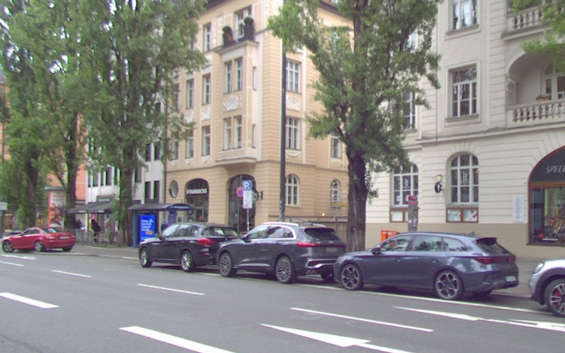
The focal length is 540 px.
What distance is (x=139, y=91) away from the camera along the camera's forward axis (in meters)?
34.6

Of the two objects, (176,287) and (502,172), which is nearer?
(176,287)

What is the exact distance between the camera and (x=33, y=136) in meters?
40.7

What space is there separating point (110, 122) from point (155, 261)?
55.2ft

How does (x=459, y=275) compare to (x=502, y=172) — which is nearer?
(x=459, y=275)

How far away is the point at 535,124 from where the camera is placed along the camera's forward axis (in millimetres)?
21052

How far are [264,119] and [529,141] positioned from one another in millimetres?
19963

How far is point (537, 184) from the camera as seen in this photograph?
21.1 metres

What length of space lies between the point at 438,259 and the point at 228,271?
24.2 ft

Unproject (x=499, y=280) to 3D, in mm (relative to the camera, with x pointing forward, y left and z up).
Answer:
(10750, -4549, -2127)

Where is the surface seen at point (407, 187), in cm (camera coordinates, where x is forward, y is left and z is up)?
(2827, -665, -54)

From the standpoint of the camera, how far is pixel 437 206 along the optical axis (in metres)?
24.8

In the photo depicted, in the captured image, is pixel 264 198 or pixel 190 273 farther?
pixel 264 198

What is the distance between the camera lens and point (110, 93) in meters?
37.0

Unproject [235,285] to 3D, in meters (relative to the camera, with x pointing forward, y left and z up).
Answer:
(14.12, 1.18, -2.72)

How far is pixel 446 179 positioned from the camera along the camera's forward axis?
2453cm

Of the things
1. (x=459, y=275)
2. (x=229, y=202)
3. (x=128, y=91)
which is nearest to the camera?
(x=459, y=275)

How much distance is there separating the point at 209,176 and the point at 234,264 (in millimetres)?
26884

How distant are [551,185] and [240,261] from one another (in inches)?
517

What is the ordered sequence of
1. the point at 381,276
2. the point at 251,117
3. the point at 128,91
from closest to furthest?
the point at 381,276 → the point at 128,91 → the point at 251,117

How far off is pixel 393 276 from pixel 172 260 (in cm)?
967

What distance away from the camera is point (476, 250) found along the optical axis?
1065 centimetres

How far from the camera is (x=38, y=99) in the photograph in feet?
138
